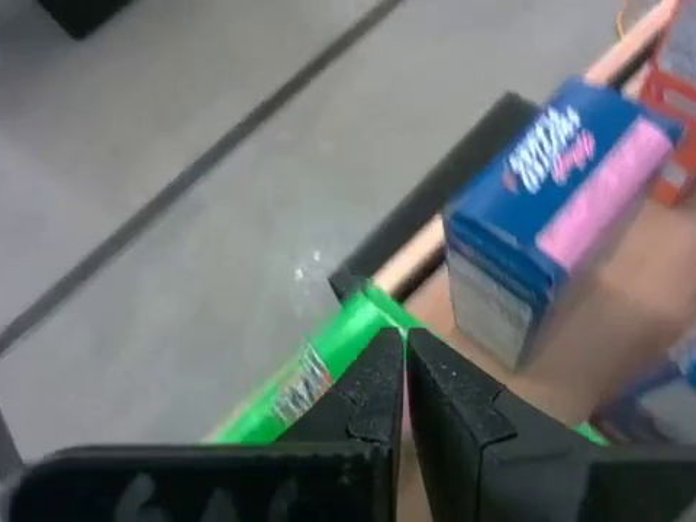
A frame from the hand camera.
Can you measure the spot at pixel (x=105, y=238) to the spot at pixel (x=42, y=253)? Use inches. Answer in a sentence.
As the crow flies, the spot at pixel (x=105, y=238) to the spot at pixel (x=42, y=253) is 9.3 in.
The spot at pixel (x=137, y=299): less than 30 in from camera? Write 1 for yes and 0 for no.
0
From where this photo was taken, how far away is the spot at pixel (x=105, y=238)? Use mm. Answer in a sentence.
In camera coordinates, the spot at pixel (x=105, y=238) has a depth of 1509 mm.
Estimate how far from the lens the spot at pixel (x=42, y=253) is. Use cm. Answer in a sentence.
The spot at pixel (x=42, y=253) lies at roughly 155.4 cm from the camera.
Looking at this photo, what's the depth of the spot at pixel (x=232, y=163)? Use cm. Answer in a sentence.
The estimated depth of the spot at pixel (x=232, y=163) from the camera is 150.5 cm.
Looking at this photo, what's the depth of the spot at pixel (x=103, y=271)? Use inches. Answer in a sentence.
The z-distance from the camera to the spot at pixel (x=103, y=271) is 57.3 in.
